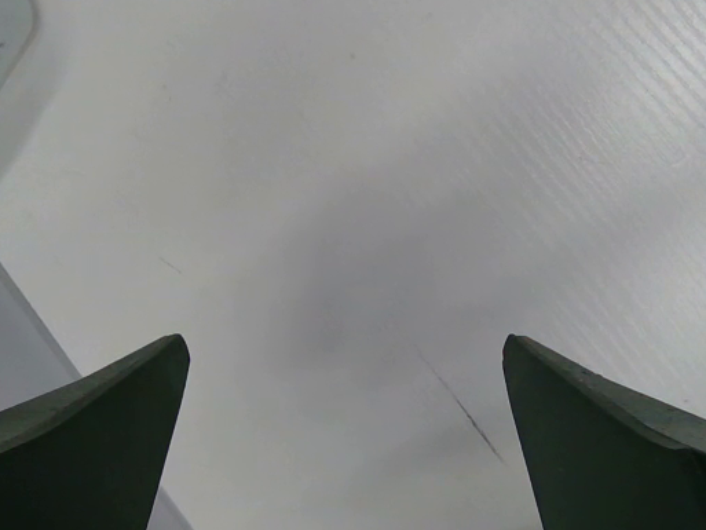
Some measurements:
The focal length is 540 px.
(1) Let me check the distance from the spot at pixel (463, 230) to the spot at pixel (330, 101). Measure in inches. Leave out the unit.
Solution: 3.2
(2) How far away from the viewer does the spot at pixel (369, 313) sit (inches)? Leave out the unit.
Solution: 10.2
(3) Is the spot at pixel (425, 187) nearer than 20 in to the camera or not?
Solution: yes
